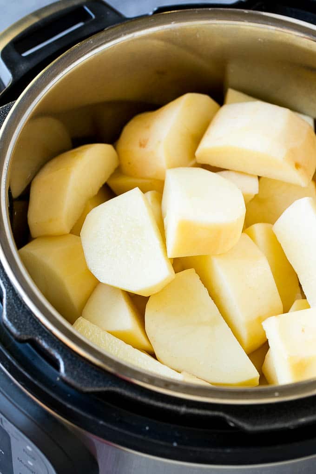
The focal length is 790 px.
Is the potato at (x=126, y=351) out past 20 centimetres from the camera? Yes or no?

yes

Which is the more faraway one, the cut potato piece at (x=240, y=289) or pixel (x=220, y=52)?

pixel (x=220, y=52)

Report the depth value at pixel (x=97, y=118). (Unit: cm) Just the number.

51.2

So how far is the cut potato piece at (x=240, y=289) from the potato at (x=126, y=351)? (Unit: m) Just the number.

0.072

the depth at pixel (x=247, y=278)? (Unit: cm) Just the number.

43.3

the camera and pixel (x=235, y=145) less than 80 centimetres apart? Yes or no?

yes

